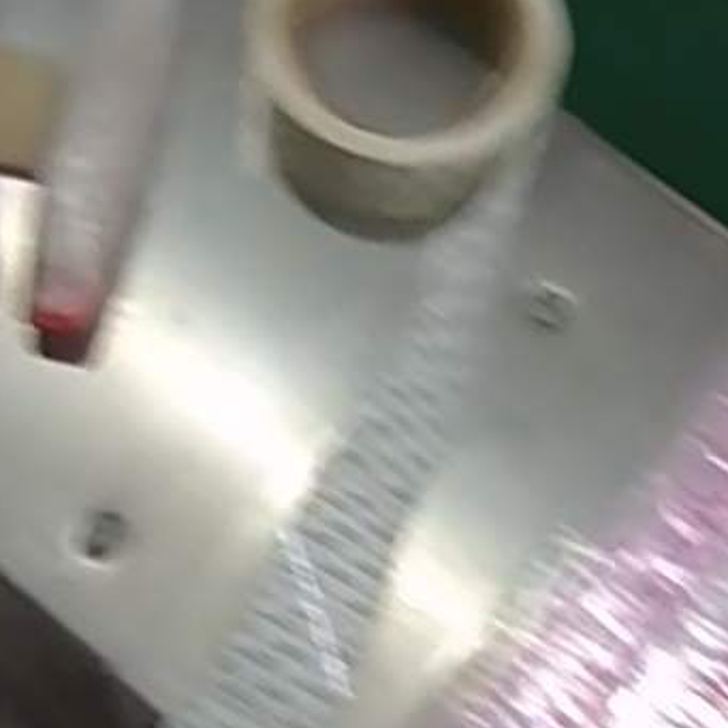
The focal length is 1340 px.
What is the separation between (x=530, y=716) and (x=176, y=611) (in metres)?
0.108

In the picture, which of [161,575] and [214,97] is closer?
[161,575]

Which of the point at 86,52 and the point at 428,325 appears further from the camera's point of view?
the point at 86,52

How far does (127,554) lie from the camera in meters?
0.403

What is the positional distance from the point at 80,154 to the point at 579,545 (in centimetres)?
19.5

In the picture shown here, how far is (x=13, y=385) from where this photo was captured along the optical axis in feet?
1.422

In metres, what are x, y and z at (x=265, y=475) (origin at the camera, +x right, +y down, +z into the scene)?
(-0.030, 0.034, 0.410)

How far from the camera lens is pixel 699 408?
0.410m

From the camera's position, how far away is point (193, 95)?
452 millimetres

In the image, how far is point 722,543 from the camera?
39.6 centimetres

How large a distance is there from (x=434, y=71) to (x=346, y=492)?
0.558ft

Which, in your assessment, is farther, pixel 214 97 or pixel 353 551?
pixel 214 97

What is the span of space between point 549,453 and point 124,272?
0.489ft

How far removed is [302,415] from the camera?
41.7 cm

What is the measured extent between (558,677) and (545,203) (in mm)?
157

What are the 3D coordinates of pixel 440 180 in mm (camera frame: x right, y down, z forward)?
(24, -58, 420)

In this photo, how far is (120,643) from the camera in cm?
39.6

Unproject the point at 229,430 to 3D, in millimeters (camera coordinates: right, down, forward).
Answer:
(-42, 20, 412)

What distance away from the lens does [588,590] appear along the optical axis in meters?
0.387

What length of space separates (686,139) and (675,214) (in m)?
0.485

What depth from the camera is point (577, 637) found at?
0.385m
